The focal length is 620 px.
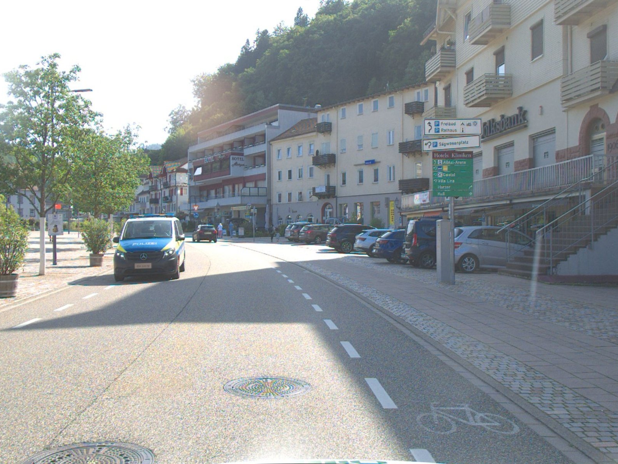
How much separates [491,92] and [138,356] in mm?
27021

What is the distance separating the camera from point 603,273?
58.1 feet

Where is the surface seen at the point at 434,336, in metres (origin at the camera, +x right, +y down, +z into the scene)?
(1.84, 1.45, 9.13)

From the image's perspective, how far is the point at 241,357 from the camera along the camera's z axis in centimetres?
737

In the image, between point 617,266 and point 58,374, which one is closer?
point 58,374

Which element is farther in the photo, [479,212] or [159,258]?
[479,212]

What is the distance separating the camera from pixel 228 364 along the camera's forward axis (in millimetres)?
7082

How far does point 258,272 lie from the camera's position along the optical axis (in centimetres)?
2249

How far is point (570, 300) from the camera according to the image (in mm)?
12985

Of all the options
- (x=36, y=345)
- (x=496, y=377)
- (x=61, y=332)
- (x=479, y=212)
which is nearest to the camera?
(x=496, y=377)

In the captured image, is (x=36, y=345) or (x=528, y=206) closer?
(x=36, y=345)

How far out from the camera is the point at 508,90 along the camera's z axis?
30945 millimetres

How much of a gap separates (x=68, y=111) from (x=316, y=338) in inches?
575

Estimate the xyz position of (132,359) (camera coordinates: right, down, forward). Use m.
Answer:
(-2.05, 1.41, 7.24)

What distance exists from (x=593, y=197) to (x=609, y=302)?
811 cm

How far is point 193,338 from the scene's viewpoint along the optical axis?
877 cm

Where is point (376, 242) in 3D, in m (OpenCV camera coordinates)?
(2.92, 0.44, 27.20)

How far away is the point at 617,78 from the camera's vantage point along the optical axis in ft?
76.1

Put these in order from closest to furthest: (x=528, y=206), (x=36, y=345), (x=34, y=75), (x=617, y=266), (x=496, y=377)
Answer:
1. (x=496, y=377)
2. (x=36, y=345)
3. (x=617, y=266)
4. (x=34, y=75)
5. (x=528, y=206)

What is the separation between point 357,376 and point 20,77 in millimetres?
17999

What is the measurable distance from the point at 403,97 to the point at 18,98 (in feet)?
163

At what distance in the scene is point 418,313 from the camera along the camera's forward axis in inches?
457

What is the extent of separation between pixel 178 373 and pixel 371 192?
208 feet
